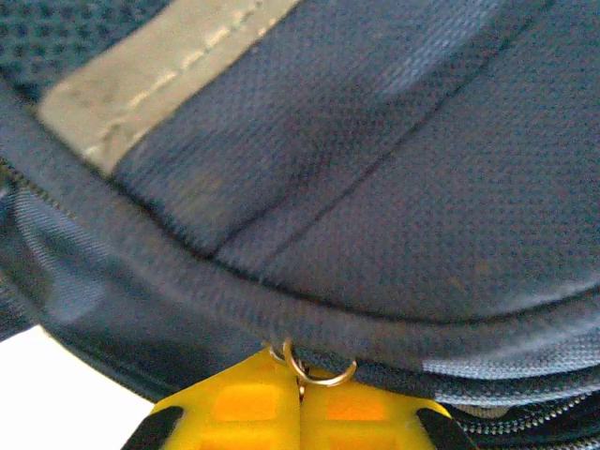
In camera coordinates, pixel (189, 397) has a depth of 6.7cm.
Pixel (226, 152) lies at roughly 8.8cm from the camera.
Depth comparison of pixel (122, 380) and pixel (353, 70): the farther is pixel (122, 380).
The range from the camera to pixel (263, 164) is 8.9cm.
